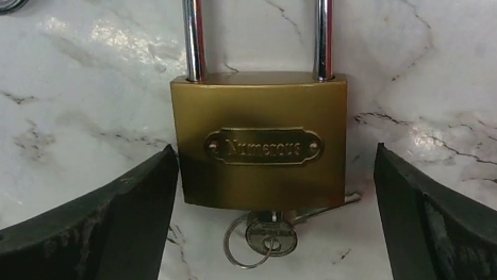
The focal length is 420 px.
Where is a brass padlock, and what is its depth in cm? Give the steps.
Pixel: (261, 134)
Edge pixels: (185, 28), (331, 28)
Apparent span = 331 - 185 = 146 px
Actual span: about 4.6 cm
Depth = focal length * actual span / apparent span = 420 * 4.6 / 146 = 13.2 cm
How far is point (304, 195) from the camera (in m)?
0.139
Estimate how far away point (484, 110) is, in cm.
14.4
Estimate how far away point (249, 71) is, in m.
0.144
